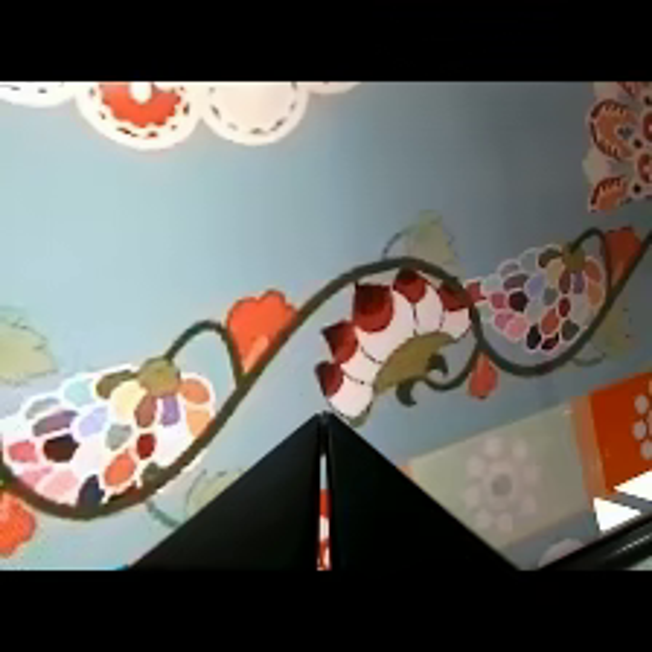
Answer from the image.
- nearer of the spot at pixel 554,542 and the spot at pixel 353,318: the spot at pixel 353,318
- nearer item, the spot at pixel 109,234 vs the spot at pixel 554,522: the spot at pixel 109,234
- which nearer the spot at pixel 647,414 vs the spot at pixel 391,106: the spot at pixel 391,106
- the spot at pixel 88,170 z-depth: 0.342m
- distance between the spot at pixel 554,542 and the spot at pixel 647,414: 0.121m
